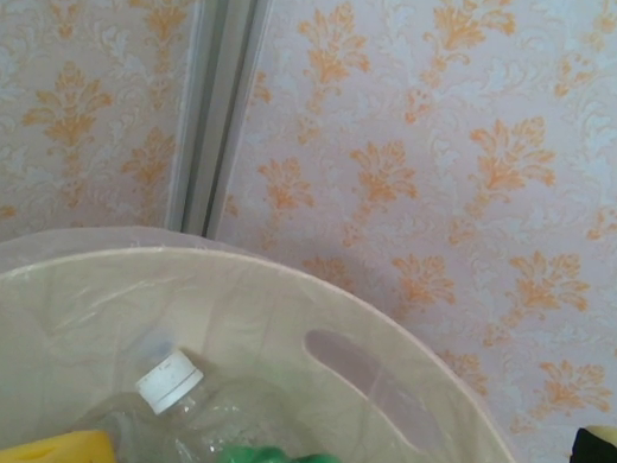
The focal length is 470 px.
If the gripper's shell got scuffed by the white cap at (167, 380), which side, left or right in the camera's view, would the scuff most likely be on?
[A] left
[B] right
A
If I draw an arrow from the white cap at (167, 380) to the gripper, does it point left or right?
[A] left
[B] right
B
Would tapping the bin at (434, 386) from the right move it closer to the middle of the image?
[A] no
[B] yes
B
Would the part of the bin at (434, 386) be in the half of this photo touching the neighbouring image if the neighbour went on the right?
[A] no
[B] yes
B
